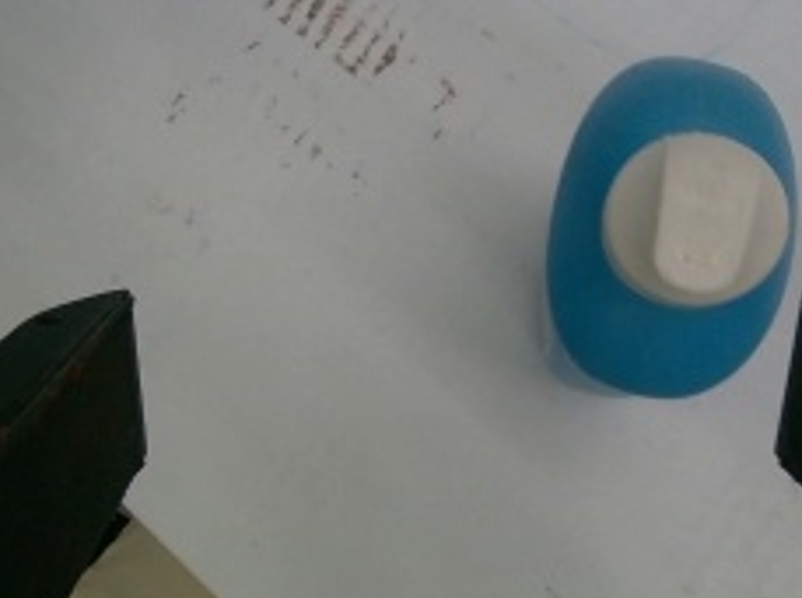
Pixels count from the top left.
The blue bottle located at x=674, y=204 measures 5.0 centimetres across.
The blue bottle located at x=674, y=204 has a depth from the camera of 13.4 centimetres.
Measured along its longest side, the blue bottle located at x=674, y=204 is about 7.6 centimetres.
